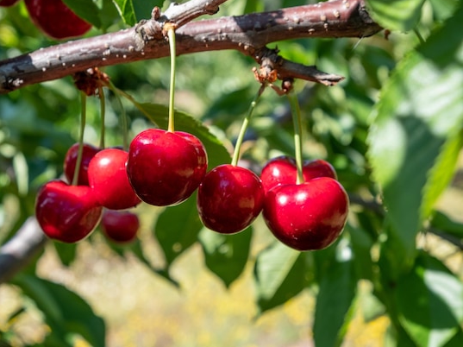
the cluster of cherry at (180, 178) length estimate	3.7 in
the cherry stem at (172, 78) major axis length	1.2 in
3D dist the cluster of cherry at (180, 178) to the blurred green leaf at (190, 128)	1.8 in
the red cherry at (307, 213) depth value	13.1 in
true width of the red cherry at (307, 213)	1.0 in
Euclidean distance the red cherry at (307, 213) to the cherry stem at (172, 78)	2.3 in
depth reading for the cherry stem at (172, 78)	12.7 in
